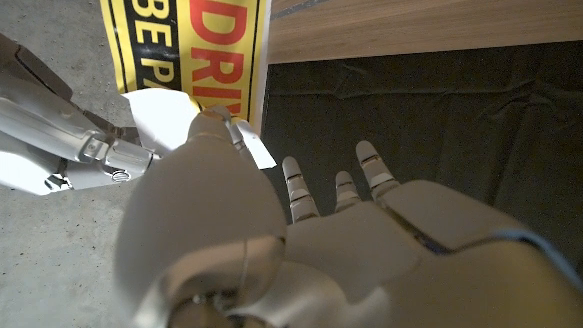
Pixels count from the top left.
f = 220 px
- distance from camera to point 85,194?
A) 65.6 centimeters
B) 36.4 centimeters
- A
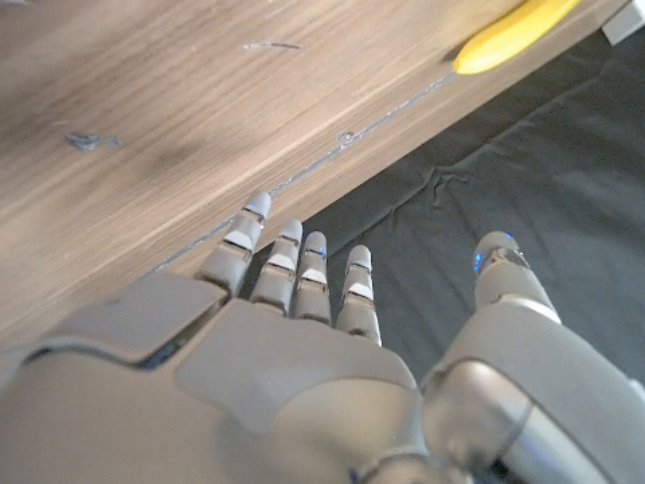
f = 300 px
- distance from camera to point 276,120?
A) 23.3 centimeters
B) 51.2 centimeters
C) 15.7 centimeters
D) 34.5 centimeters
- A
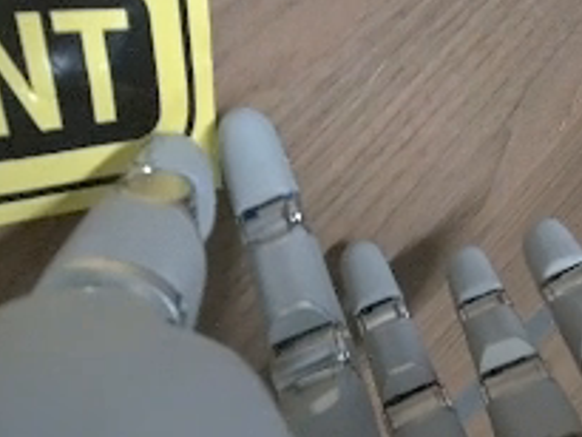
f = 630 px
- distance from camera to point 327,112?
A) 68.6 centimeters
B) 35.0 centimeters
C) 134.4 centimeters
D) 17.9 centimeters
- D
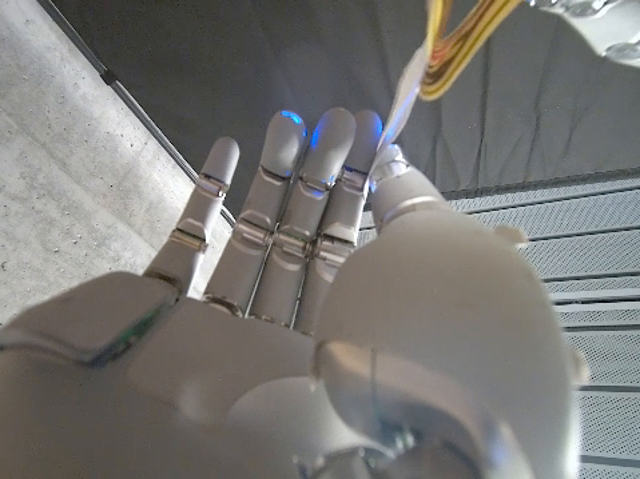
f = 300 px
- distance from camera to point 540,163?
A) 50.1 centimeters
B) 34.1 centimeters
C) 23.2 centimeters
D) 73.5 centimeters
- D
